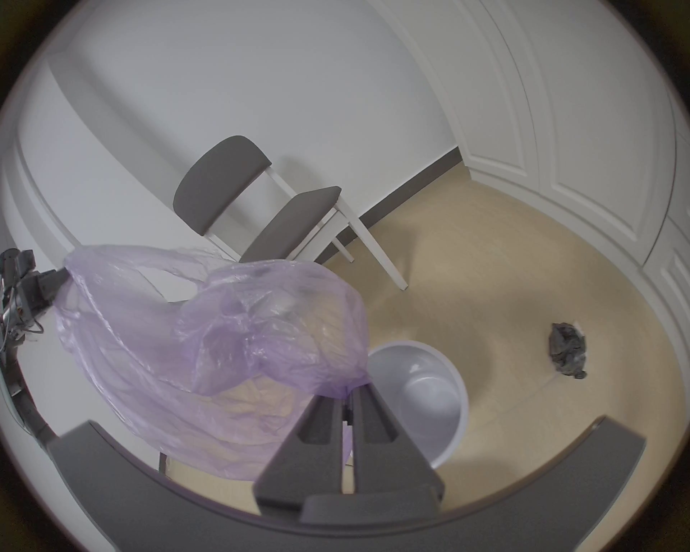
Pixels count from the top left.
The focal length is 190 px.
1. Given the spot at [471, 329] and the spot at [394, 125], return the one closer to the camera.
The nearer one is the spot at [471, 329].
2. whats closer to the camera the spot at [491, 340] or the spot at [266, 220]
Closer: the spot at [491, 340]
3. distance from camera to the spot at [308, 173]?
It's 0.811 m away.
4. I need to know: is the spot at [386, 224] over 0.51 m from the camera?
Yes
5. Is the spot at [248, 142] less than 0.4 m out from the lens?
No
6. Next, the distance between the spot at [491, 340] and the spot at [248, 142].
Just about 1.002 m.
